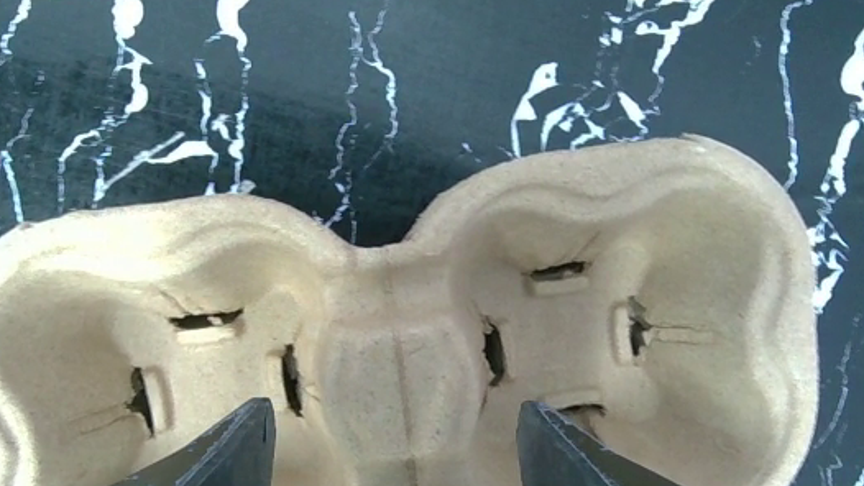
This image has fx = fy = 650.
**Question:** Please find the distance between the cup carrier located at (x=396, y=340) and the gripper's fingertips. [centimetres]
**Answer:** Approximately 2.4 cm.

